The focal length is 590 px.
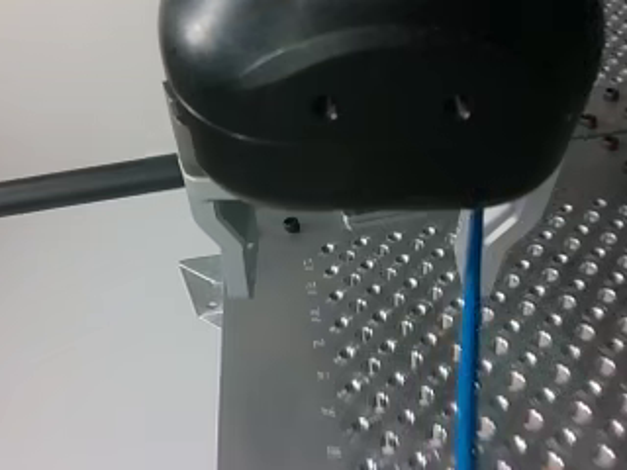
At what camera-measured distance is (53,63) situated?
1513mm

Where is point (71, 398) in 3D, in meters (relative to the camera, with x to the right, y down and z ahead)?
(-0.127, 0.086, 0.311)

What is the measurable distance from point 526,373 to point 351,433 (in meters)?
0.08

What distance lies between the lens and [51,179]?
510 millimetres

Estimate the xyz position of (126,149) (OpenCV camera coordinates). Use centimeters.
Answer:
(-52.4, -23.8, 168.1)

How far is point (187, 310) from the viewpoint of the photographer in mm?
363

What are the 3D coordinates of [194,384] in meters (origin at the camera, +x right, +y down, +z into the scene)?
(-0.061, 0.077, 0.305)

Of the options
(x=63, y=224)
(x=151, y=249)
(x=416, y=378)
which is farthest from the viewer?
(x=63, y=224)

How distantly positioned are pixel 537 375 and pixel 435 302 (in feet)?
0.20

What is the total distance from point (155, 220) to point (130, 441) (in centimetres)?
21.6

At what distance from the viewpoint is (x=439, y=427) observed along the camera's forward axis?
24.7 centimetres

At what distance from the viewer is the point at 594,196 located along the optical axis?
0.35 metres

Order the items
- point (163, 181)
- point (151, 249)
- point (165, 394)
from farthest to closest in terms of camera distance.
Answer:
point (163, 181) → point (151, 249) → point (165, 394)

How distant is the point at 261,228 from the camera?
371 mm

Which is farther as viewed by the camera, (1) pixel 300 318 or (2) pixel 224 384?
(1) pixel 300 318

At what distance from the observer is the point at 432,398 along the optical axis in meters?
0.26

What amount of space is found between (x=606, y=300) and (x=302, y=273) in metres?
0.16

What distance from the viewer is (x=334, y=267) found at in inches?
13.21

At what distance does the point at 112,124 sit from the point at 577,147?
1448 millimetres

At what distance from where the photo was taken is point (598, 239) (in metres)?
0.32

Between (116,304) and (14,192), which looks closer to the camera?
(116,304)

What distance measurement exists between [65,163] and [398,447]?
64.73 inches

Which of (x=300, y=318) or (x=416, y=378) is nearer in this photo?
(x=416, y=378)
